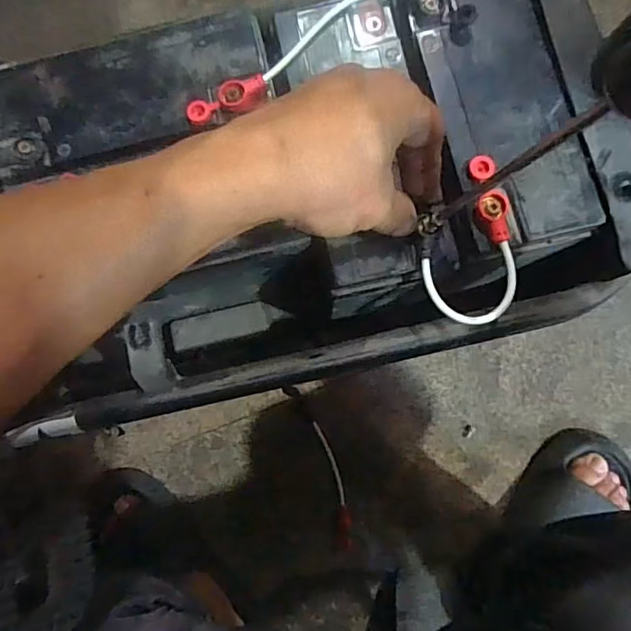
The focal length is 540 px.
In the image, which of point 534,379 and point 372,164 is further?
point 534,379

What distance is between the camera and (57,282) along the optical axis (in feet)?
0.570

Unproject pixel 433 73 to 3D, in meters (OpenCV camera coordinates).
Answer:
(0.069, -0.143, 0.325)

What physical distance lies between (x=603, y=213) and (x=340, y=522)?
1.442 ft

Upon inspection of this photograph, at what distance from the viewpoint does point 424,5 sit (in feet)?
1.061

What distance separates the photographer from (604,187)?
31.1cm

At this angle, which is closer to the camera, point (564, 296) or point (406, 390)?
point (564, 296)

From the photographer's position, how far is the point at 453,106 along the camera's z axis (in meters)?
0.321

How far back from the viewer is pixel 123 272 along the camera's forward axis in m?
0.189

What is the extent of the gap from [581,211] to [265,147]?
7.60 inches

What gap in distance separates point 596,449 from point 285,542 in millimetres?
348

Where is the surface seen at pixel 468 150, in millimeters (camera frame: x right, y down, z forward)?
(86, -93, 314)

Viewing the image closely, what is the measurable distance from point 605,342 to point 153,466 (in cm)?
52.1

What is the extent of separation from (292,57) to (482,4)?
4.56 inches

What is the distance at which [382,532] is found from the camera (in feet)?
2.035

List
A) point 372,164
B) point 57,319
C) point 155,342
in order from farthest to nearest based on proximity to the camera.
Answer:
point 155,342 → point 372,164 → point 57,319

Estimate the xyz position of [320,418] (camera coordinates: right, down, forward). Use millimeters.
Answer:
(5, 116, 610)

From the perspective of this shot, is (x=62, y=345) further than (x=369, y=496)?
No

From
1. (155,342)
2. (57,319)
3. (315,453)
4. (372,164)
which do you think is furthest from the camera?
(315,453)

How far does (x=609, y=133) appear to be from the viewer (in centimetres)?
31.5

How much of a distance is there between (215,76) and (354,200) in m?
0.152

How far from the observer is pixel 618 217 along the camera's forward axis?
30.8 centimetres

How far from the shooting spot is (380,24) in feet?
1.088
